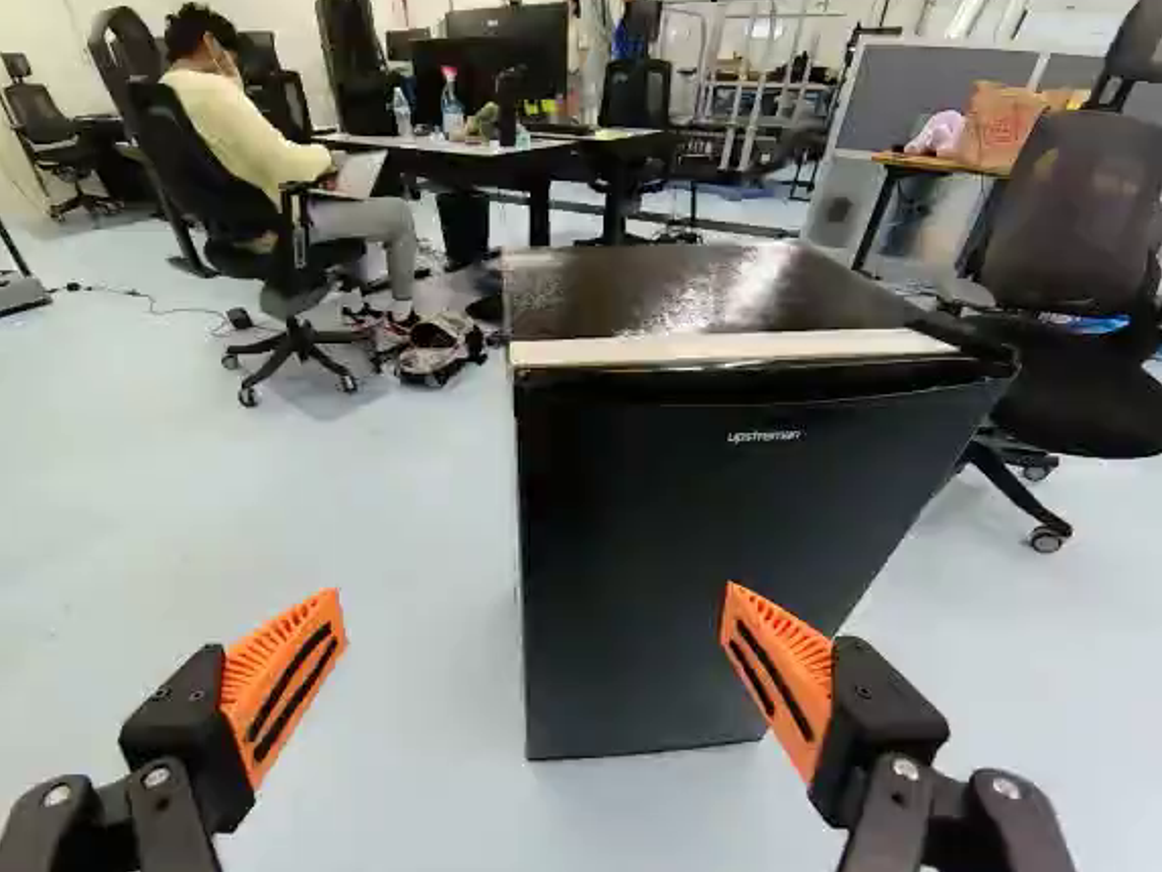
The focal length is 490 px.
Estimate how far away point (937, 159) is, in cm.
228.8
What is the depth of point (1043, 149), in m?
1.103
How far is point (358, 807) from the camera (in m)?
0.855
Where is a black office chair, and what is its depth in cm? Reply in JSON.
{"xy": [1079, 220], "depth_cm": 113.0}
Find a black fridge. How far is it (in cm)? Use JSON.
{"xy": [728, 535], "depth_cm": 54.7}
